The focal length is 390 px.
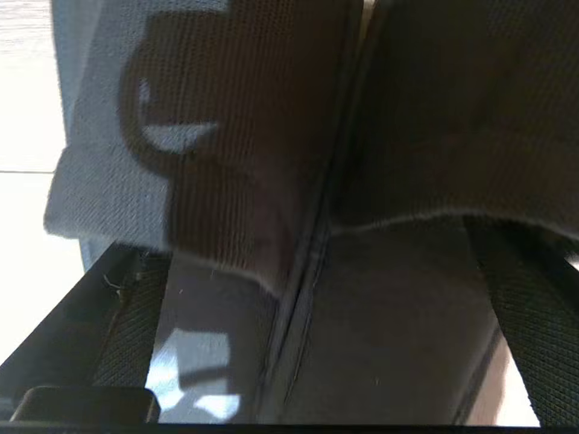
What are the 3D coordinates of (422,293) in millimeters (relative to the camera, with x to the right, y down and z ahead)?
(46, 26, 135)

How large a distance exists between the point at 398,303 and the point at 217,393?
0.077 metres

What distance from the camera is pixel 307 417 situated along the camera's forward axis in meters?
0.146

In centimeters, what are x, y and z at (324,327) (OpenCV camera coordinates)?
(1.2, 3.9, 14.0)

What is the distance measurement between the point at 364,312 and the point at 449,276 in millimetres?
32

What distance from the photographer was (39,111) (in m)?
0.150

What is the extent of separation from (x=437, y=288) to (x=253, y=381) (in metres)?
0.076

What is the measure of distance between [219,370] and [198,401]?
0.017 meters

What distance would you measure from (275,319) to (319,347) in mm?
20

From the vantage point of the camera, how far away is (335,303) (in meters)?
0.137

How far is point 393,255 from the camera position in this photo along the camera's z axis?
0.133 meters

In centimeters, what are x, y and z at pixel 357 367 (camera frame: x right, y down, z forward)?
(2.5, 5.5, 14.1)

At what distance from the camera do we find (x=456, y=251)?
0.429 ft

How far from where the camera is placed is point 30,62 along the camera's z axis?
0.144 m

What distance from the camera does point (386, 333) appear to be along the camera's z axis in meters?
0.136

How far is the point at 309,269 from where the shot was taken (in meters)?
0.134

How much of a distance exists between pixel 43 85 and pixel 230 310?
0.359ft

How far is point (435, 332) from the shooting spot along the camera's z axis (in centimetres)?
13.6
